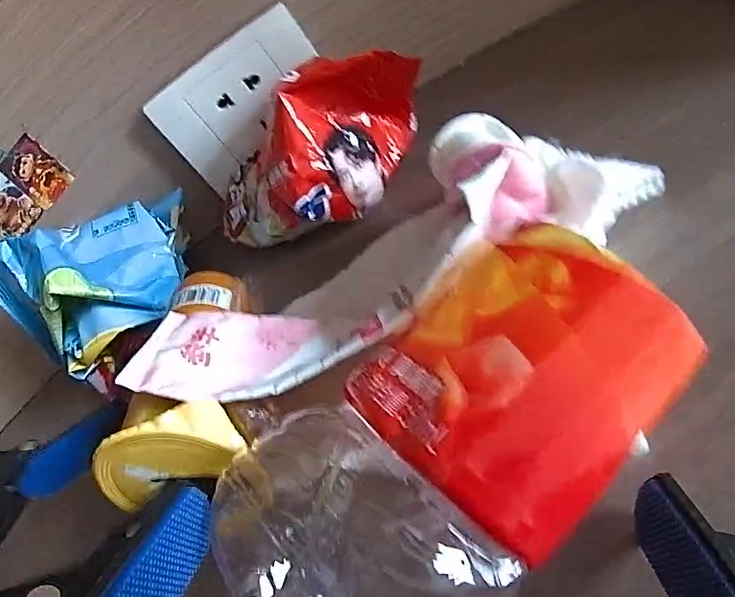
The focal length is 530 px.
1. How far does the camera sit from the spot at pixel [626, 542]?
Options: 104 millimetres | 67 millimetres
104 millimetres
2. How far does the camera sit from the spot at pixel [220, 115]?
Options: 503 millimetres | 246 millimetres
246 millimetres
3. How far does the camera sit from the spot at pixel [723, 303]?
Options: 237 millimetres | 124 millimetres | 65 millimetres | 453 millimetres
124 millimetres
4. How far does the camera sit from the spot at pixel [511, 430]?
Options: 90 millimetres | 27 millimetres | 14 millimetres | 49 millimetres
90 millimetres
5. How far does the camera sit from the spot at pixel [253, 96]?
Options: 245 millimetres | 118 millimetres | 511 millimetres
245 millimetres
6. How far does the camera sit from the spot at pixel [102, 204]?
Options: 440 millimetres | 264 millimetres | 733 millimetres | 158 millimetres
264 millimetres
